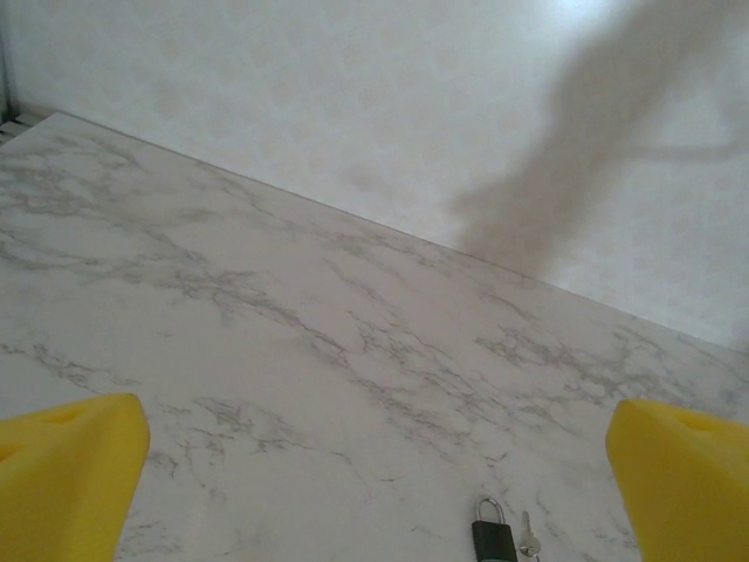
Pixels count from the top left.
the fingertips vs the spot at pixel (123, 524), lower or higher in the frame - higher
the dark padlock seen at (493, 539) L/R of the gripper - right
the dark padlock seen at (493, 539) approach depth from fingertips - 139 millimetres
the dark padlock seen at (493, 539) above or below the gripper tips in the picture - below
